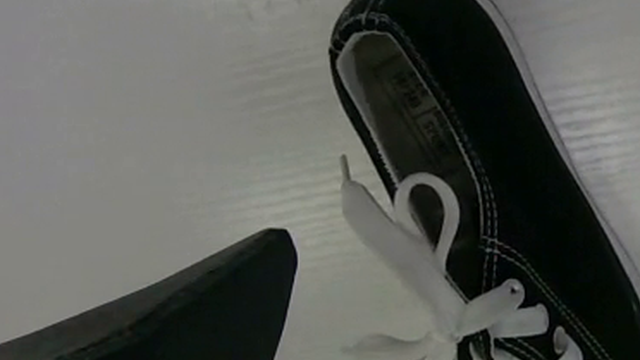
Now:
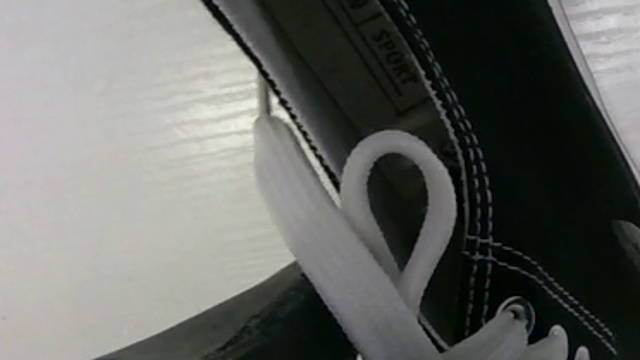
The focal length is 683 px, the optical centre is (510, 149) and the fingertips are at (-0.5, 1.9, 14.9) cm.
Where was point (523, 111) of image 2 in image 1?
[514, 164]
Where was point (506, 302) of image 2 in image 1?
[507, 281]
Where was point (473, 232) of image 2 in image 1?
[486, 234]
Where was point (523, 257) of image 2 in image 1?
[515, 253]
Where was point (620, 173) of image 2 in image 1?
[583, 209]
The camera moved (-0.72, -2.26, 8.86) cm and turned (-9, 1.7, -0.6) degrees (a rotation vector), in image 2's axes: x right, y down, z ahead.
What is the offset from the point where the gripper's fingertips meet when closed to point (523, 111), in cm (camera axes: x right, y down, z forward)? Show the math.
Same point in image 1: (514, 164)
Lens distortion: small
With the camera's turn undone = (514, 164) rotated by (9, -1.7, 0.6) degrees = (494, 56)
Parallax in y = 56 − 111 = -55 px
Pixels from centre = 56 − 149 = -93 px
Depth = (focal length × move down − pixels from centre × move ahead) / parallax = (683 × (-2.26) − (-93) × 8.86) / (-55) = (-1543.58 − (-823.98)) / (-55) = -719.6 / (-55) = 13.1 cm
Right of the camera = (x − centre x) × depth / focal length = (523 − 510) × 13.1 / 683 = 0.2 cm
Down from the camera = (y − centre y) × depth / focal length = (111 − 149) × 13.1 / 683 = -0.7 cm
Offset = (right, down, depth) − fingertips = (0.2, -0.7, 13.1) − (-0.5, 1.9, 14.9) = (0.7, -2.6, -1.8) cm
If I closed now, would that point be between the fingertips? no
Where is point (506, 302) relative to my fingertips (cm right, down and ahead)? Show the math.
Same point in image 1: (507, 281)
Lens distortion: small
With the camera's turn undone = (507, 281) rotated by (9, -1.7, 0.6) degrees = (486, 172)
Parallax in y = 172 − 302 = -130 px
Pixels from centre = 172 − 149 = 23 px
Depth = (focal length × move down − pixels from centre × move ahead) / parallax = (683 × (-2.26) − 23 × 8.86) / (-130) = (-1543.58 − 203.78) / (-130) = -1747.36 / (-130) = 13.4 cm
Right of the camera = (x − centre x) × depth / focal length = (506 − 510) × 13.4 / 683 = -0.1 cm
Down from the camera = (y − centre y) × depth / focal length = (302 − 149) × 13.4 / 683 = 3.0 cm
Offset = (right, down, depth) − fingertips = (-0.1, 3.0, 13.4) − (-0.5, 1.9, 14.9) = (0.4, 1.1, -1.5) cm
If I closed now, would that point be between the fingertips? yes
